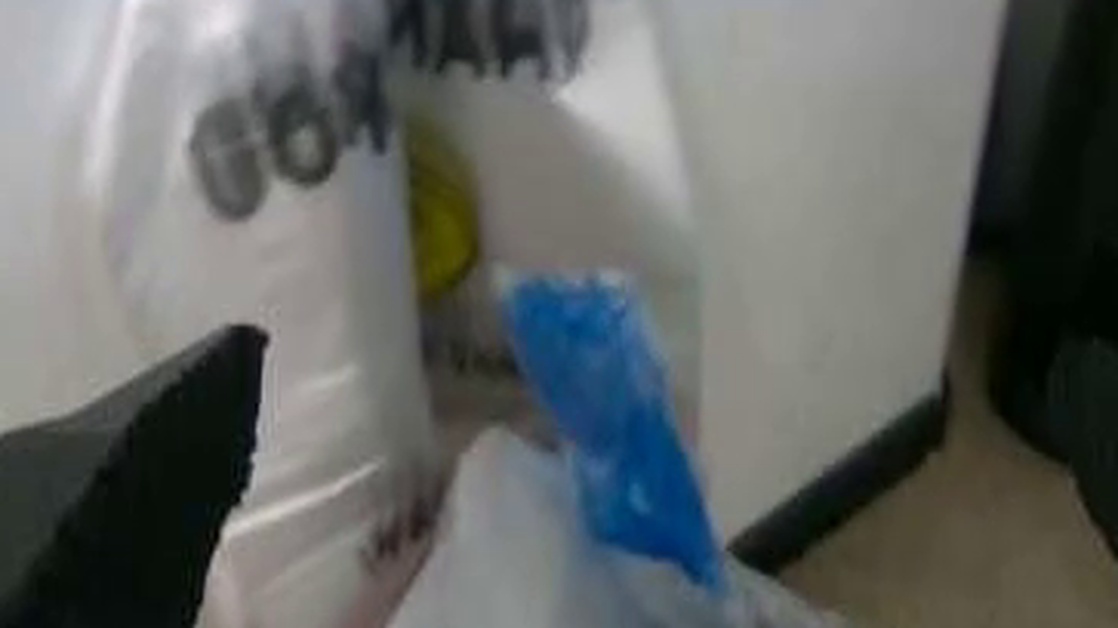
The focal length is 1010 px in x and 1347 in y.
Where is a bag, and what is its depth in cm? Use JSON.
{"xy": [244, 146], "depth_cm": 37.8}
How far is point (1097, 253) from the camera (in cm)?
83.1
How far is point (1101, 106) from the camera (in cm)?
79.1
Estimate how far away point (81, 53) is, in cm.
34.8
